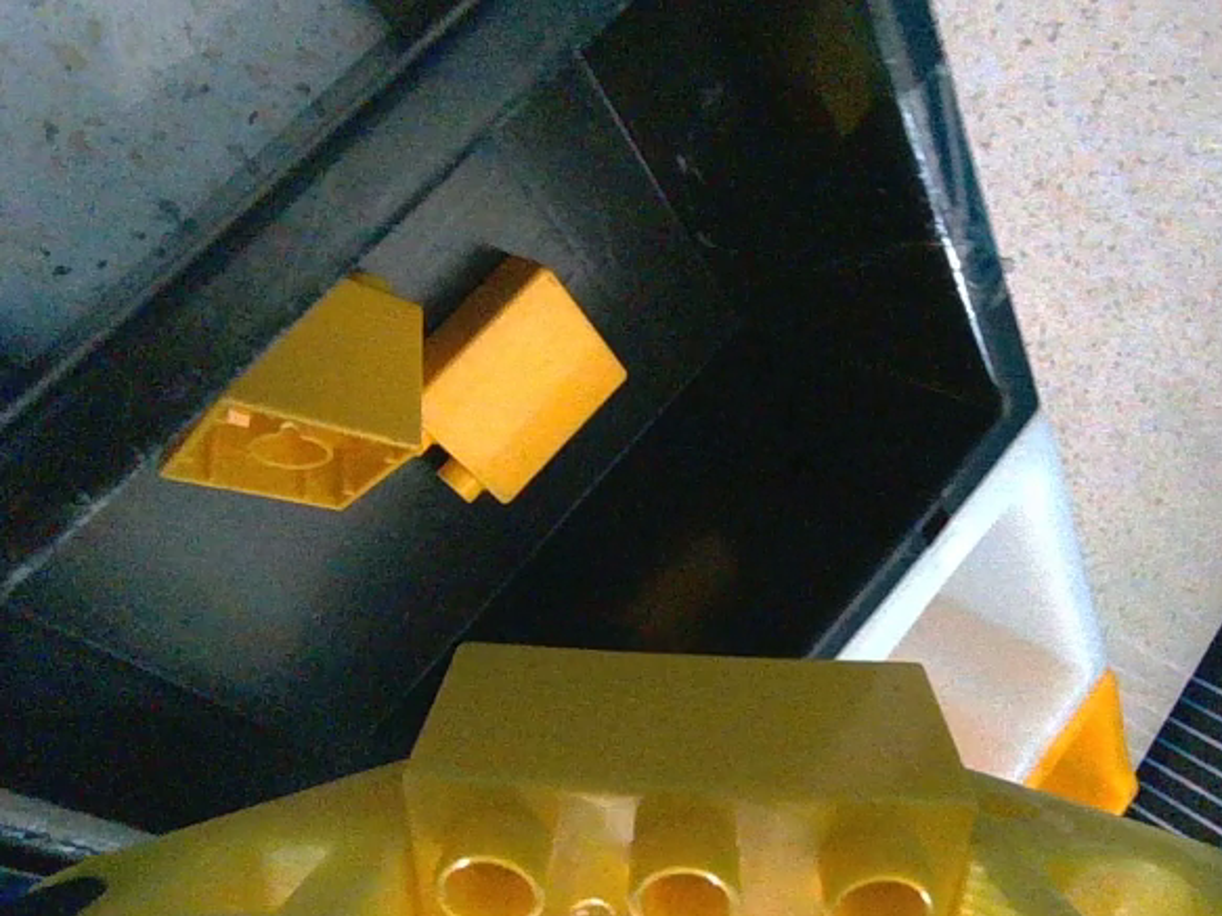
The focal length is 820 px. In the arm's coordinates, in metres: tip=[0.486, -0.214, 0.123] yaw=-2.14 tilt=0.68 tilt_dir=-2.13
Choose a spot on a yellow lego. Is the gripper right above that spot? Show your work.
Yellow lego: at (319, 420)
Going straight down, the gripper lands at: (681, 801)
Offset right in the image ≈ -0.015 m
Offset up in the image ≈ 0.031 m
Image right, in the arm's axes = (cos(yaw), sin(yaw)) = (cos(-2.14), sin(-2.14)) = (-0.539, -0.842)
Image up, in the arm's axes = (-sin(yaw), cos(yaw)) = (0.842, -0.539)
Move = offset right × image right + offset up × image up = -0.015 × (-0.539, -0.842) + 0.031 × (0.842, -0.539) = (0.034, -0.004) m
Target = tip + move = (0.486, -0.214) + (0.034, -0.004) = (0.520, -0.218) m
Distance to move = √(0.034² + (-0.004)²) = 0.034 m
Lined up (within 0.02 m)? 0.034 ≥ 0.02, so no
